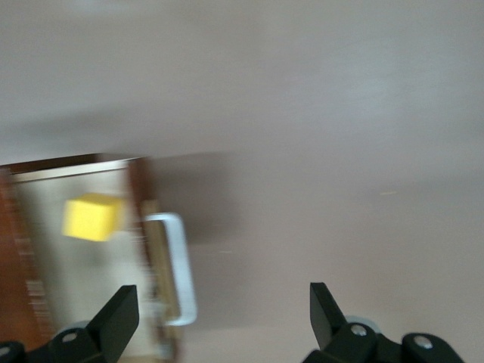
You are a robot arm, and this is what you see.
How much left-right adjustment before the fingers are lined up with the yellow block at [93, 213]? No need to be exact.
left by 7 inches
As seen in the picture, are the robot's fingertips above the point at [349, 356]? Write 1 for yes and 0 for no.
1
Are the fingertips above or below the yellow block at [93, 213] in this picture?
below
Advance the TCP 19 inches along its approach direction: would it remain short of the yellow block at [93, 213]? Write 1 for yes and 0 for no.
0
